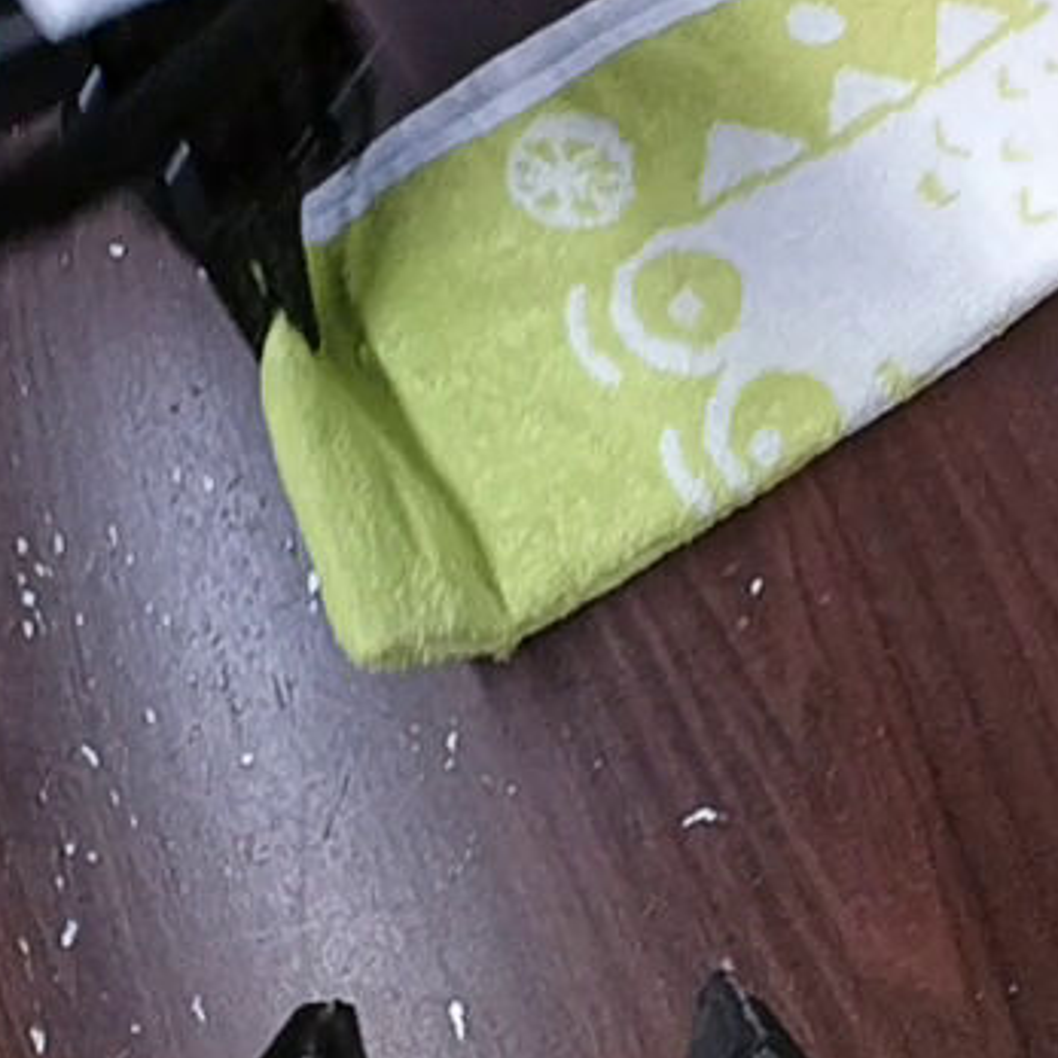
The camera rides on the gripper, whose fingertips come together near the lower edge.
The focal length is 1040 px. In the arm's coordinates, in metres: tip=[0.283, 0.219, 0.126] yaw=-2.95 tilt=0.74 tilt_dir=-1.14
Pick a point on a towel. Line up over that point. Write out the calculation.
Towel: pixel (751, 196)
Spot straight below the gripper: (647, 926)
Error right in the image ~ 0.033 m
Error up in the image ~ 0.155 m
Image right, in the arm's axes = (cos(yaw), sin(yaw)) = (cos(-2.95), sin(-2.95)) = (-0.982, -0.190)
Image up, in the arm's axes = (-sin(yaw), cos(yaw)) = (0.190, -0.982)
Move = error right * image right + error up * image up = 0.033 * (-0.982, -0.190) + 0.155 * (0.190, -0.982) = (-0.003, -0.158) m
Target = tip + move = (0.283, 0.219) + (-0.003, -0.158) = (0.280, 0.061) m
Distance to move = sqrt((-0.003)**2 + (-0.158)**2) = 0.158 m
Lined up before moving (within 0.02 m)? 0.158 >= 0.02, so no
